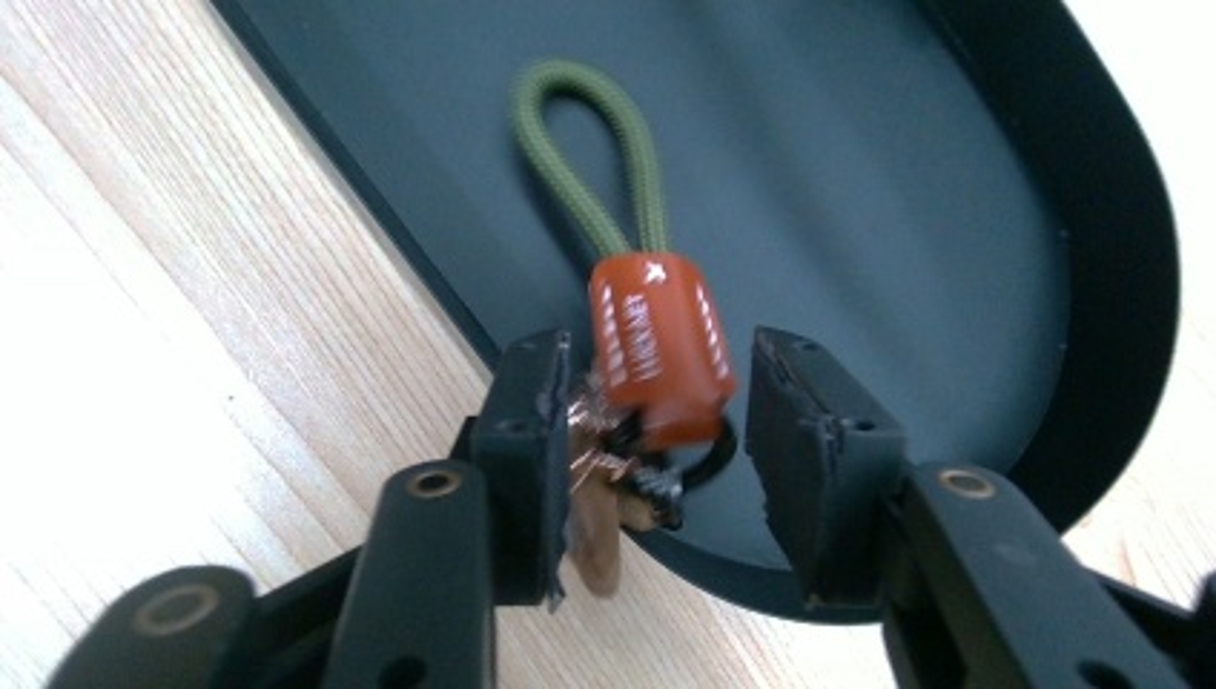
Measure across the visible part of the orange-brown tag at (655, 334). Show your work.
Real span ≈ 3.3 cm
Endpoints: (633, 254), (685, 442)
Apparent span = √((685 - 633)² + (442 - 254)²) = 195 px
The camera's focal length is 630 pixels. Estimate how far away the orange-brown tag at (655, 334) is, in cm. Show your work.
Depth = focal length · real span / apparent span = 630 · 3.3 / 195 = 10.7 cm
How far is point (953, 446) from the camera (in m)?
0.17
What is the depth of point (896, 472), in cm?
7.3
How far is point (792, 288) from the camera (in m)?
0.17
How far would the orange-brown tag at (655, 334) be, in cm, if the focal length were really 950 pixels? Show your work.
Depth = focal length · real span / apparent span = 950 · 3.3 / 195 = 16.1 cm
